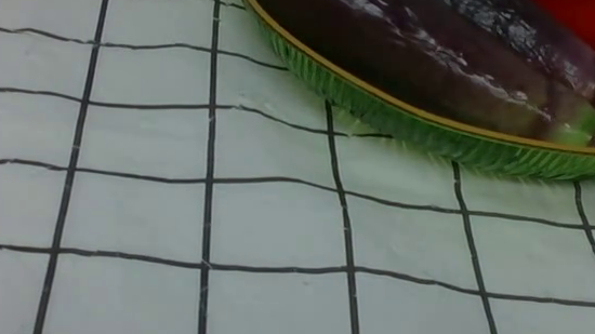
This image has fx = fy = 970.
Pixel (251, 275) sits 31.2 cm from the camera.
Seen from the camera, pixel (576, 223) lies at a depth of 36.5 cm.
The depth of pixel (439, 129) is 34.6 cm.
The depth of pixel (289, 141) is 37.0 cm.
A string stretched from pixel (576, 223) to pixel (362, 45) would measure 10.6 cm.
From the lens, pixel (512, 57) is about 37.2 cm away.
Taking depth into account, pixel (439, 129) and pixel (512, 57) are 4.9 cm apart.
